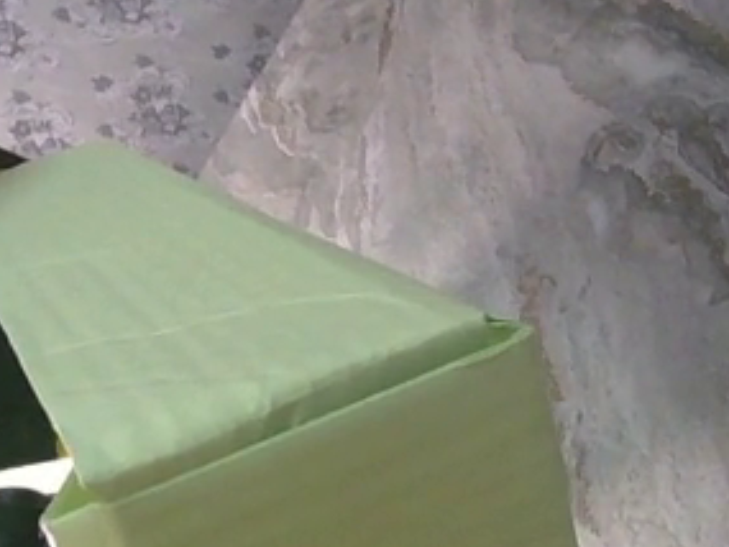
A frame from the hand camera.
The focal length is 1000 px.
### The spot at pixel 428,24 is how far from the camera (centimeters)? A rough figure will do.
Looks like 55 cm.

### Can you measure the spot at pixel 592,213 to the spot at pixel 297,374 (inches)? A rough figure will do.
Approximately 13 in.

